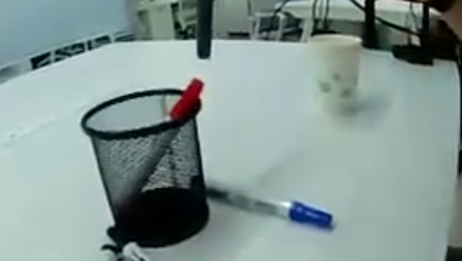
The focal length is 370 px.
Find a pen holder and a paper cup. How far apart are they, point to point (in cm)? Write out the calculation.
Pen holder: at (148, 152), depth ≈ 23.7 cm
Paper cup: at (337, 54), depth ≈ 41.2 cm
Gap across the image ≈ 24.7 cm
Depth gap = 41.2 - 23.7 = 17.5 cm
Straight-line distance = √(gap across the image² + depth gap²) = √(24.7² + 17.5²) = 30.3 cm
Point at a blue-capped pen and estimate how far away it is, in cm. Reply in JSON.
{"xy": [294, 211], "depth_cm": 27.4}
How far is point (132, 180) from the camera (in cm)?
24.7
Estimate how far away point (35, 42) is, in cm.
128.5
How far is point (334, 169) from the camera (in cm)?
33.8
